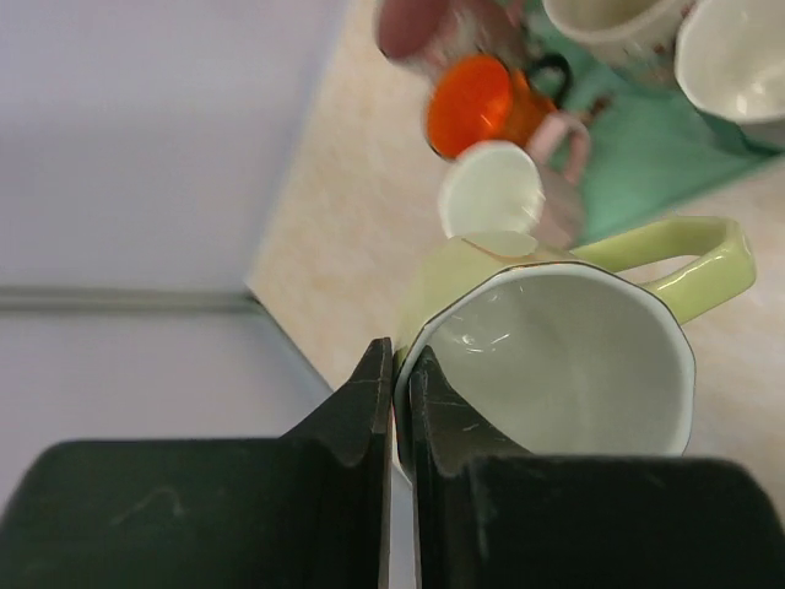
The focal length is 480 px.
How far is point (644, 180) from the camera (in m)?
0.380
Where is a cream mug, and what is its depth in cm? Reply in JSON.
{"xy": [499, 187], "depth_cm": 37.1}
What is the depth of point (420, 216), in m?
0.541
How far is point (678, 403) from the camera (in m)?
0.131
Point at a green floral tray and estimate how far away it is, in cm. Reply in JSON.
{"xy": [655, 158], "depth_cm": 37.5}
